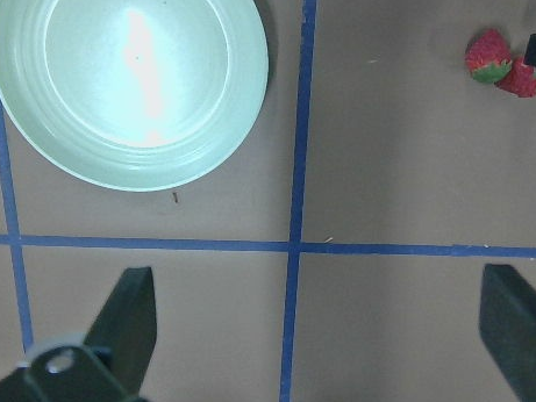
Prompt: In terms of actual size, which is smaller: the strawberry near 486,58 or the plate near 130,58?
Response: The strawberry

Prompt: In image coordinates, is the strawberry near 486,58 located right or left of the plate near 130,58?
Response: Right

